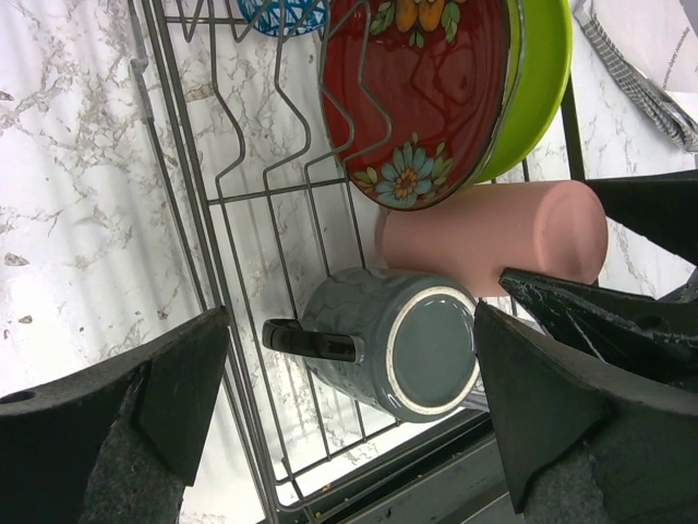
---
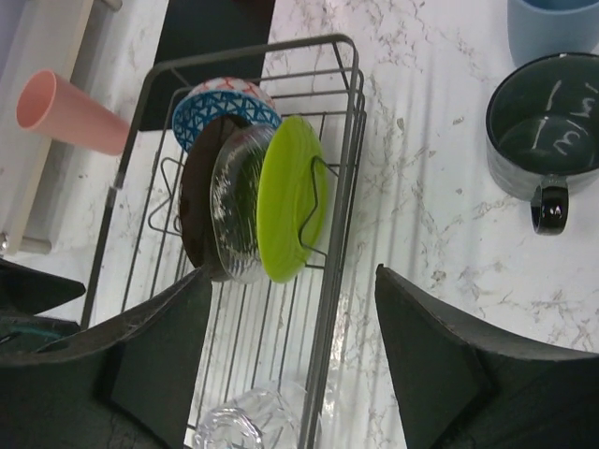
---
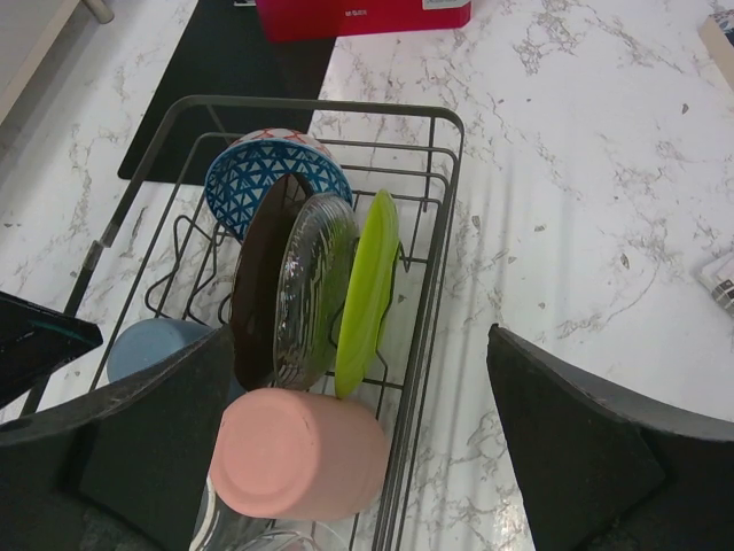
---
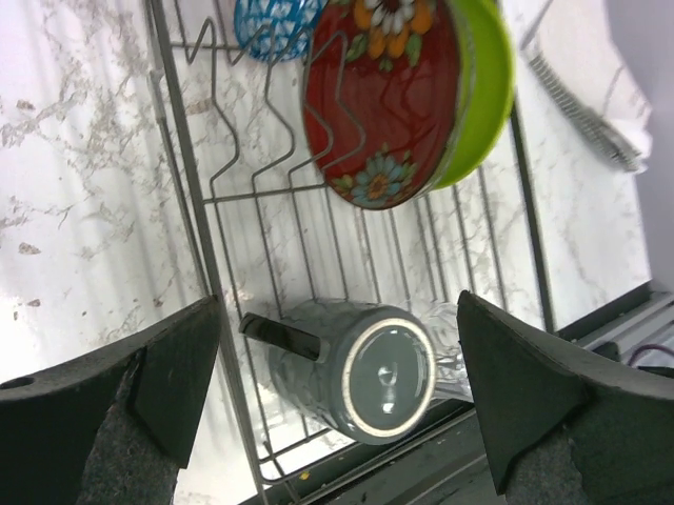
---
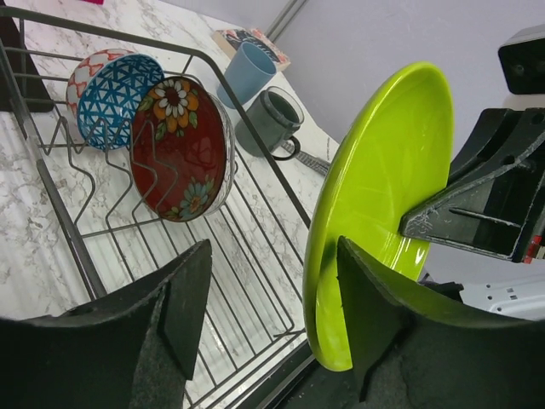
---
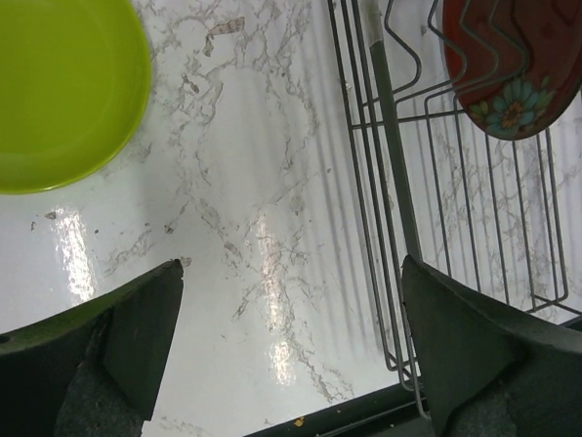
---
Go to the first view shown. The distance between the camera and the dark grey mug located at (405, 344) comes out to 22.4 cm.
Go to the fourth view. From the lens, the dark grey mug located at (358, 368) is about 23.8 cm away.
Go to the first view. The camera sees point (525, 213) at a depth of 21.8 cm.
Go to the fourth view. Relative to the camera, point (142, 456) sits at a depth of 9.2 cm.
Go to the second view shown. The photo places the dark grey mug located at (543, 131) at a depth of 31.9 cm.
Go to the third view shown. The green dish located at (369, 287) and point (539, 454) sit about 16.6 cm from each other.
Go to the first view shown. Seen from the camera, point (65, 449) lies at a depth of 6.7 cm.
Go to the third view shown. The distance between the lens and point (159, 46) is 58.8 cm.
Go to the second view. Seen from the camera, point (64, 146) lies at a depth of 65.2 cm.
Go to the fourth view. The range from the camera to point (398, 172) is 28.4 cm.
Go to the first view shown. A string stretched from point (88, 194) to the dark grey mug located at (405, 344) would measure 20.3 cm.
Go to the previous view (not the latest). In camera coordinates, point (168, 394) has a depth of 8.9 cm.
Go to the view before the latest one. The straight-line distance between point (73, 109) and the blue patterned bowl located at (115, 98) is 9.0 cm.
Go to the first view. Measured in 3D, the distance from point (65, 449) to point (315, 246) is 25.7 cm.
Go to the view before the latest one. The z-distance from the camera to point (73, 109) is 32.0 cm.
